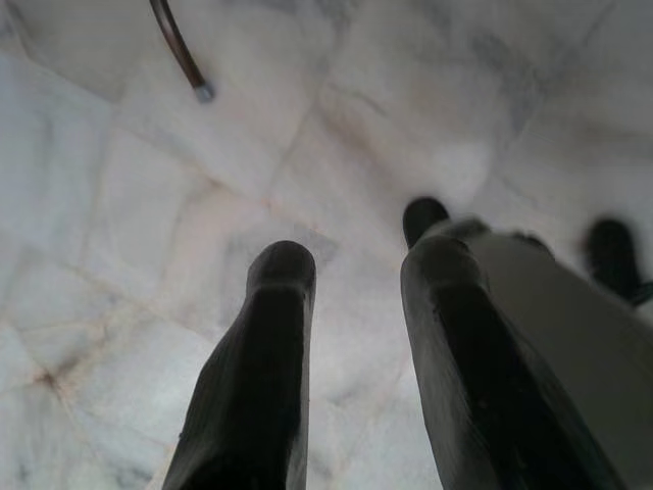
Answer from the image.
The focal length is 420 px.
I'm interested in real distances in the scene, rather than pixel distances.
The distance of point (x=61, y=469) from point (x=135, y=236) is about 46cm.
The estimated depth of point (x=232, y=156) from the camera is 62cm.
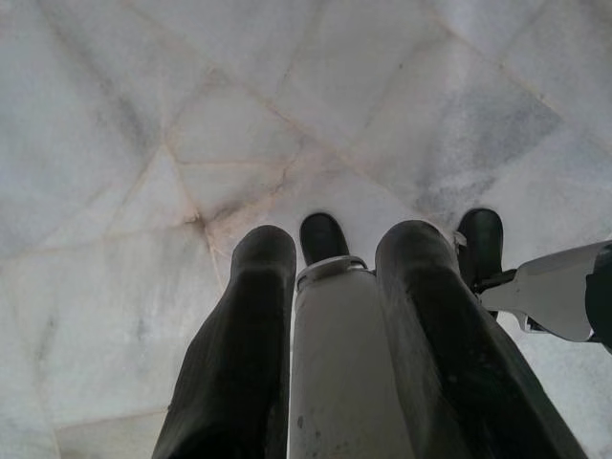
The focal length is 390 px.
The distance of point (x=407, y=118) from point (x=578, y=365) is about 48cm.
The estimated depth of point (x=87, y=78) from the camera is 59cm.
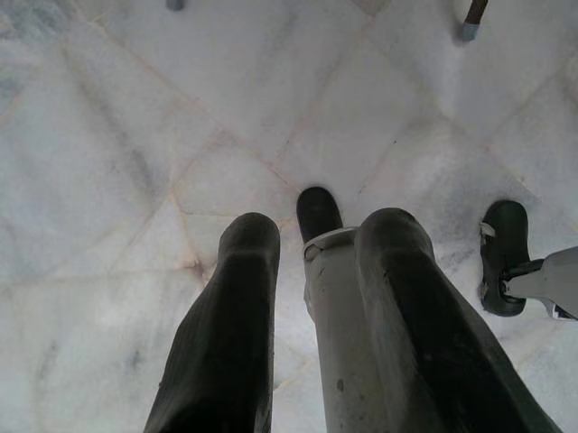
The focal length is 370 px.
The distance of point (x=487, y=82) from point (x=14, y=320) is about 89cm.
The estimated depth of point (x=461, y=60) from the camera is 57cm.
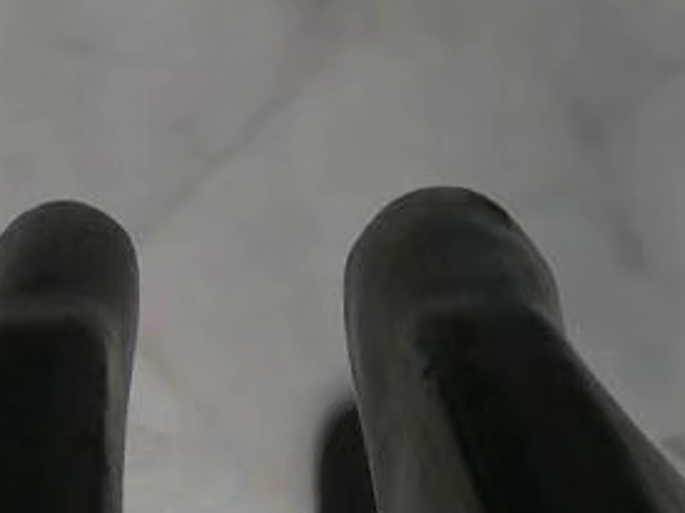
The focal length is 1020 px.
The distance of point (x=544, y=165) from point (x=33, y=188) is about 31cm.
The estimated depth of point (x=544, y=165) from the camera is 64cm.
